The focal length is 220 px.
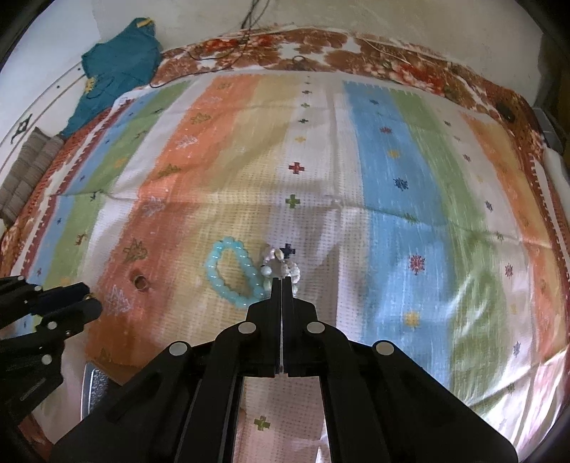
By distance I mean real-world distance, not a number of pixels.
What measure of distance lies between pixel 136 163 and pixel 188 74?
1.320ft

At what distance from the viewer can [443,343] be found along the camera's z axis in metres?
0.162

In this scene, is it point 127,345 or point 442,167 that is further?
point 442,167

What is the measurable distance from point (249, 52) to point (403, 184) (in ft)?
2.049

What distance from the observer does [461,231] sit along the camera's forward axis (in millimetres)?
219

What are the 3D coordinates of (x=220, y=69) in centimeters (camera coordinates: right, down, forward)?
(-18.5, -47.2, 48.3)

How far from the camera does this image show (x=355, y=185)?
0.837 ft

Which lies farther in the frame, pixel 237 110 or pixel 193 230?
pixel 237 110

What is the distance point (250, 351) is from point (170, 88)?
2.161 feet

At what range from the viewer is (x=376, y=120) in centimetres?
32.9

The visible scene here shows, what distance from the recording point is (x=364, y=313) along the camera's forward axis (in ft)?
0.608

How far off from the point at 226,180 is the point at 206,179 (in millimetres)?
31

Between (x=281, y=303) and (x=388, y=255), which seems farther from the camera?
(x=388, y=255)

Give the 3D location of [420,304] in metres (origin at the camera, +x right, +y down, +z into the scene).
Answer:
(0.139, 0.073, 0.184)

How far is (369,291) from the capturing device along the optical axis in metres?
0.194

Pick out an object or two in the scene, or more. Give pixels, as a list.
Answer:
- blue bracelet (232, 272)
- pale charm bracelet (281, 265)

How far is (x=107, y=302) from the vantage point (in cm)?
19.1

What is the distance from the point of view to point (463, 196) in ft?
0.815
